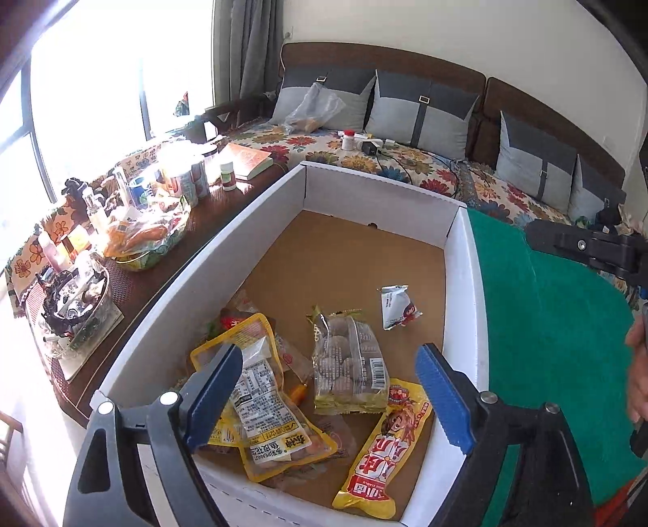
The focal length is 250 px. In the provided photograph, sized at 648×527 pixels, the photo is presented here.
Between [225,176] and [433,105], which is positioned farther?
[433,105]

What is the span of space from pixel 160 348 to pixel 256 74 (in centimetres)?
174.5

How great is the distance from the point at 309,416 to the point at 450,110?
1389mm

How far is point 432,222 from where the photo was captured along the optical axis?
41.1cm

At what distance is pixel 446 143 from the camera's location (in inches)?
40.40

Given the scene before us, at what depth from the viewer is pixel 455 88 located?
903 millimetres

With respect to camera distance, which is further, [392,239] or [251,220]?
[392,239]

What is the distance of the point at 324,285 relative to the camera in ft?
1.17

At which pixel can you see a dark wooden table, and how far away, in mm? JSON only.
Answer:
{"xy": [162, 264], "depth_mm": 467}

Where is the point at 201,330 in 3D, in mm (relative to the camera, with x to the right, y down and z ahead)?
(-151, 62, 268)

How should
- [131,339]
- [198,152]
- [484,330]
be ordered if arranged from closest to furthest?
[131,339] → [484,330] → [198,152]

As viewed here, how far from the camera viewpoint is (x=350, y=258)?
1.307 feet

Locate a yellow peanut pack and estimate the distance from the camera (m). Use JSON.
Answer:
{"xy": [263, 389], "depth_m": 0.206}

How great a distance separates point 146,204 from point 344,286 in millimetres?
556

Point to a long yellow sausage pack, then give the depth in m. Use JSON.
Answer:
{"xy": [385, 442], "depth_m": 0.202}

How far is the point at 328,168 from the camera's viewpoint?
417 millimetres

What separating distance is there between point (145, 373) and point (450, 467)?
288 millimetres

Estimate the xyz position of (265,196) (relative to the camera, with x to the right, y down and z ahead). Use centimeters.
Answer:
(-8.9, -11.8, 33.9)

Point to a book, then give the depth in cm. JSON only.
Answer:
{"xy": [247, 160], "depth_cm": 75.7}

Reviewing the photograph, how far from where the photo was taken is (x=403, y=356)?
287mm

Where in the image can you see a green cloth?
(555,320)

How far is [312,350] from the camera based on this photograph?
0.935 ft

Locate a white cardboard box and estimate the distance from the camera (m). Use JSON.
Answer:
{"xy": [460, 260], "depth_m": 0.323}
